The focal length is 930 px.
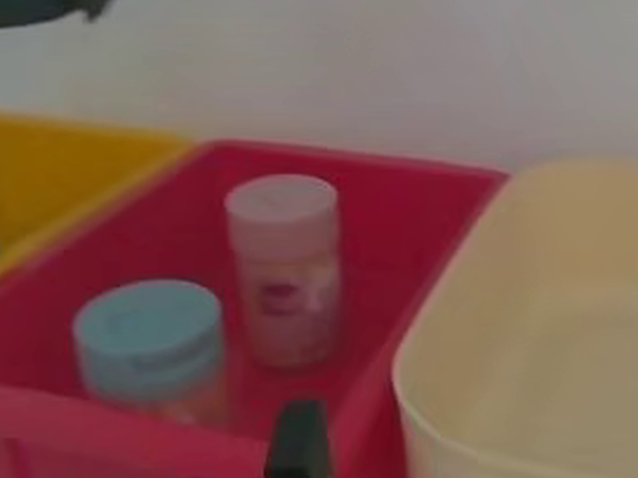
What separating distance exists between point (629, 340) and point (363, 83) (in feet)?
0.70

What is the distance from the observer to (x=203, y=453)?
28.8cm

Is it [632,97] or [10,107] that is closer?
[632,97]

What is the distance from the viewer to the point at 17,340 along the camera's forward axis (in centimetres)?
40.4

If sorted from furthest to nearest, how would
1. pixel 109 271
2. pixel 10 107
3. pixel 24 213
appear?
pixel 10 107 > pixel 24 213 > pixel 109 271

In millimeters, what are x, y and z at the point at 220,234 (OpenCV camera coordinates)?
(-53, -3, 531)

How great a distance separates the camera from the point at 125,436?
0.984 ft

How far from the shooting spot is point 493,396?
412 mm

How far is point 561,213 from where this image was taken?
46.0 cm

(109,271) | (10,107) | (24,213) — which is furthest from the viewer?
(10,107)

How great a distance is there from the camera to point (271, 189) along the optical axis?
17.04 inches

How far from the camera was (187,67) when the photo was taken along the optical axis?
58.9cm

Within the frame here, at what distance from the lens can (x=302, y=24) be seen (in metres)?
0.54

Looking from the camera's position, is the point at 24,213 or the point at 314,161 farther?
the point at 24,213

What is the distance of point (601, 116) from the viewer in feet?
1.57

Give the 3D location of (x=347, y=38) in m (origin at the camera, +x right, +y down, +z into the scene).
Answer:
(0.017, -0.114, 0.529)

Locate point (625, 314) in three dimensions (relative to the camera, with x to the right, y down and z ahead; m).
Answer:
(0.155, 0.038, 0.455)

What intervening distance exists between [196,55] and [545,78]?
8.59 inches

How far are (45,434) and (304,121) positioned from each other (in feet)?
0.98

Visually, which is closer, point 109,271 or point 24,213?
point 109,271

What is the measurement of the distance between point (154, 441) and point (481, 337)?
0.546 feet

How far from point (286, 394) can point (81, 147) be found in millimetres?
219

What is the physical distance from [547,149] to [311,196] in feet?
0.51
